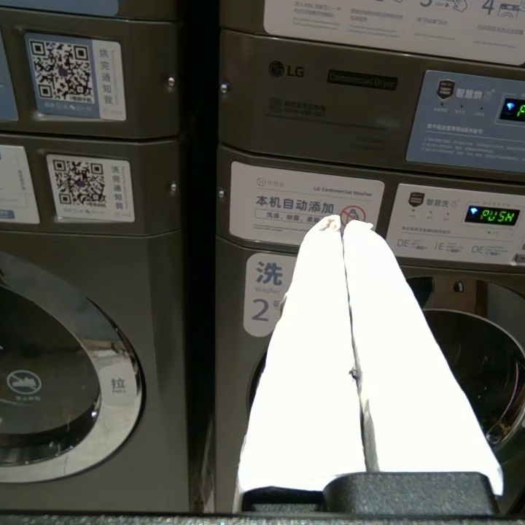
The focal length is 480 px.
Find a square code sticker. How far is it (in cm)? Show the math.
Pixel: (91, 181)
Endpoints: (51, 188), (131, 188)
Apparent span = 131 - 51 = 80 px
True span ~ 10.0 cm
Distance from the camera = focal length * true span / apparent span = 480 * 10.0 / 80 = 60.0 cm
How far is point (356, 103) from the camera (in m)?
0.54
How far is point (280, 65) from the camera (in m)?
0.52
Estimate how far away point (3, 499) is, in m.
0.97
